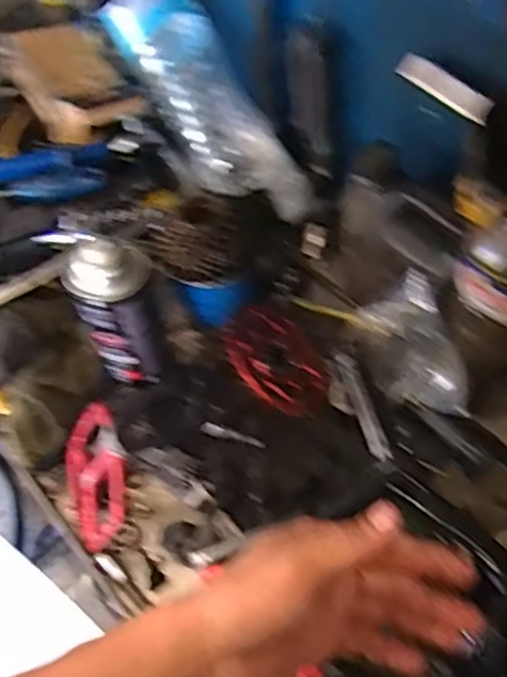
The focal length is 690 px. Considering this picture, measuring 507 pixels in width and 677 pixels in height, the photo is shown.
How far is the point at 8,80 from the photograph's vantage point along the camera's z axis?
31.53 inches

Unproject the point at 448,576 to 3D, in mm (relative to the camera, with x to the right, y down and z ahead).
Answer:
(112, 136, 387)

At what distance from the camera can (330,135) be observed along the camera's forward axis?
64.4 centimetres

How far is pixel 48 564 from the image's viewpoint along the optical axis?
1.46 m

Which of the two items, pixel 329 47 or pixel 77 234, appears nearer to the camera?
pixel 329 47

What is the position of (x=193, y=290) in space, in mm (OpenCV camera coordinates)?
(-56, -45, 653)

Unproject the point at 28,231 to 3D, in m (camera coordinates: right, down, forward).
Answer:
(-0.218, -0.104, 0.674)

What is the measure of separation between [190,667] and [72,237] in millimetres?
443

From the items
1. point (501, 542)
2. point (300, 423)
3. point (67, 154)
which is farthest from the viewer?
point (67, 154)

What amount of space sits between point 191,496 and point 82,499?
93mm

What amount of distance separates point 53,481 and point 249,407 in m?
0.20

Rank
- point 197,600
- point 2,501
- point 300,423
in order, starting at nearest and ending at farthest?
point 197,600
point 300,423
point 2,501

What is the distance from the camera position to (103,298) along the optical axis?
1.823ft

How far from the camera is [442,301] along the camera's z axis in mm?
552

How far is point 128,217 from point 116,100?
12.9cm

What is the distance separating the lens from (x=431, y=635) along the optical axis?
0.40 m

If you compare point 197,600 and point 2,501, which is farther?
point 2,501

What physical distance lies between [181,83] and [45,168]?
16.0 cm

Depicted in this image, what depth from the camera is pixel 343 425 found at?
615mm

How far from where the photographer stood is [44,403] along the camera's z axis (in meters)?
0.62

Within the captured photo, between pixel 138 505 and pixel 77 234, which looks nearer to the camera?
pixel 138 505

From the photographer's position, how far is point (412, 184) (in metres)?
0.57

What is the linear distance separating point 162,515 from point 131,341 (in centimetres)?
15.5
